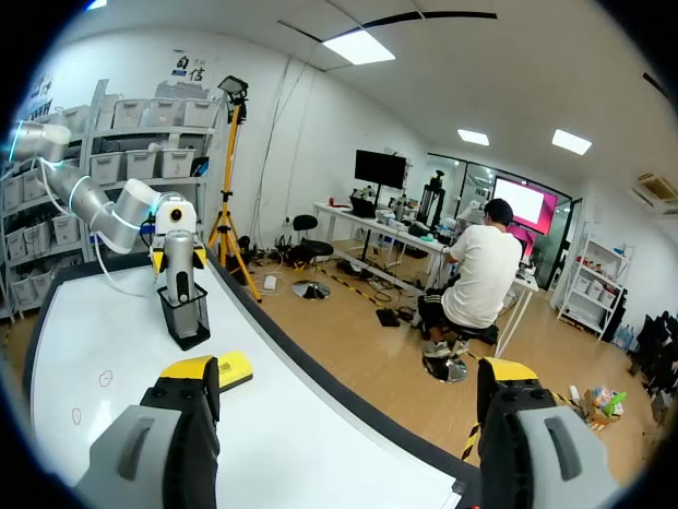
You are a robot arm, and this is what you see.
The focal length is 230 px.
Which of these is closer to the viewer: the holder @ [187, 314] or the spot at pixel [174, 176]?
holder @ [187, 314]
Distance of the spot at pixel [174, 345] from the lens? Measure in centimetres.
32.1
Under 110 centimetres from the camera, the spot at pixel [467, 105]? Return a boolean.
false
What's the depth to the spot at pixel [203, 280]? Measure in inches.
22.1
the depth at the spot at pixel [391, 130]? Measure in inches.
158.0
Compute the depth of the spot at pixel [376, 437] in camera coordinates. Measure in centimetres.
24.6
